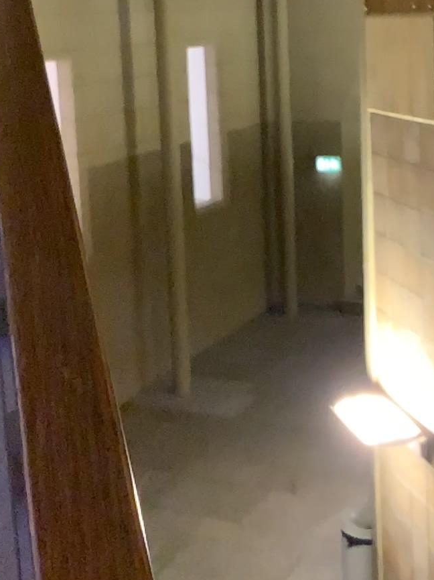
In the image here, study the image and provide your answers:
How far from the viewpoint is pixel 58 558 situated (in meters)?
0.47

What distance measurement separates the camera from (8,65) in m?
0.74

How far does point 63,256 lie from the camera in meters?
0.58

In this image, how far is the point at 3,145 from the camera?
69 cm
